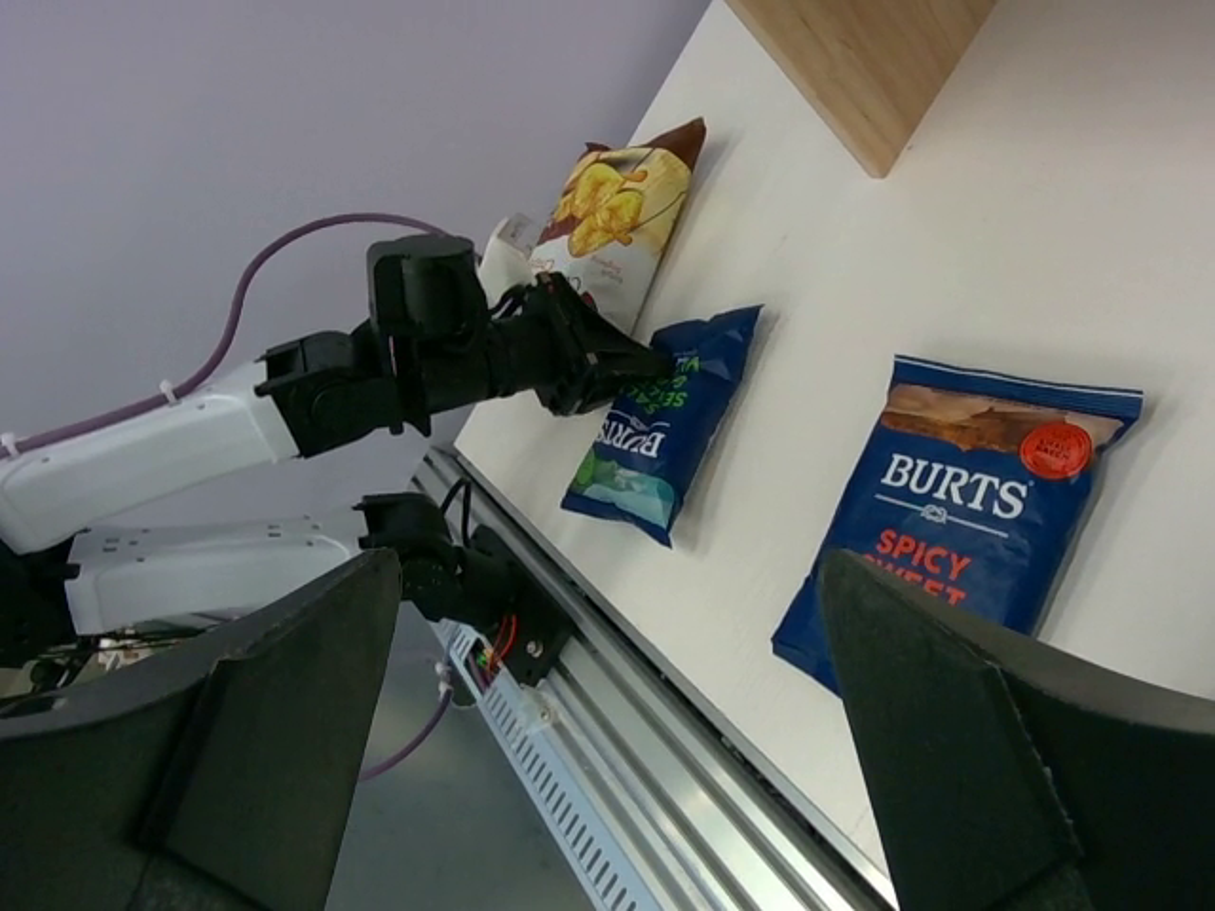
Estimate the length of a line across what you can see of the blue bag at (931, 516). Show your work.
Real span ≈ 12.1 cm
Edge pixels: (848, 480), (1057, 572)
Span in the image = sqrt((1057 - 848)^2 + (572 - 480)^2) = 228 px
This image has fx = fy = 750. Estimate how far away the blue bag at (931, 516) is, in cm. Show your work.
Depth = focal length * real span / span in the image = 750 * 12.1 / 228 = 39.8 cm
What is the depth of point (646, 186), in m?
0.674
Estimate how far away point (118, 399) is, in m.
0.728
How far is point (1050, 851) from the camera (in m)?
0.071
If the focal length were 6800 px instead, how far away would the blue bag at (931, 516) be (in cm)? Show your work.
Depth = focal length * real span / span in the image = 6800 * 12.1 / 228 = 360.9 cm
